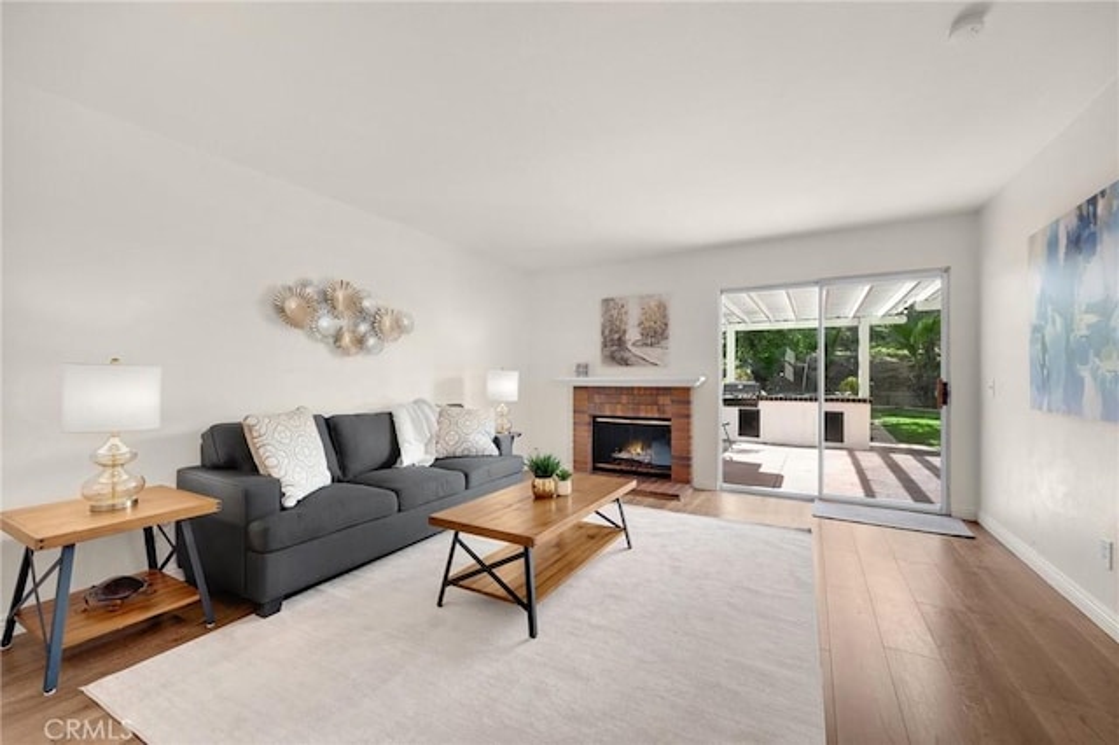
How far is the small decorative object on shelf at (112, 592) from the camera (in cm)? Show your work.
Opposite edges: (86, 605), (145, 577)
Physical span ≈ 29.5 cm
Span in the image = sqrt((145 - 86)^2 + (605 - 577)^2) = 65 px
Focal length ≈ 470 px
Depth = focal length * physical span / span in the image = 470 * 29.5 / 65 = 213.3 cm
